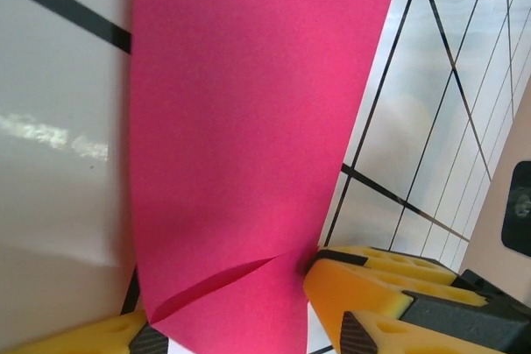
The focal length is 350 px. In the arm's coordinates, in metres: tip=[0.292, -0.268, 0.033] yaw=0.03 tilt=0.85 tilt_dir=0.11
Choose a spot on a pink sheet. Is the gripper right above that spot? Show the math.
Pink sheet: at (249, 74)
Where the gripper would land: (207, 296)
Gap right in the picture ≈ 0.020 m
Gap up in the picture ≈ 0.062 m
Picture right, in the arm's axes = (cos(yaw), sin(yaw)) = (cos(0.03), sin(0.03)) = (1.000, 0.030)
Picture up, in the arm's axes = (-sin(yaw), cos(yaw)) = (-0.030, 1.000)
Move = gap right * picture right + gap up * picture up = 0.020 * (1.000, 0.030) + 0.062 * (-0.030, 1.000) = (0.018, 0.063) m
Target = tip + move = (0.292, -0.268) + (0.018, 0.063) = (0.310, -0.205) m
Distance to move = sqrt(0.018^2 + 0.063^2) = 0.066 m
Lined up (within 0.02 m)? 0.066 >= 0.02, so no
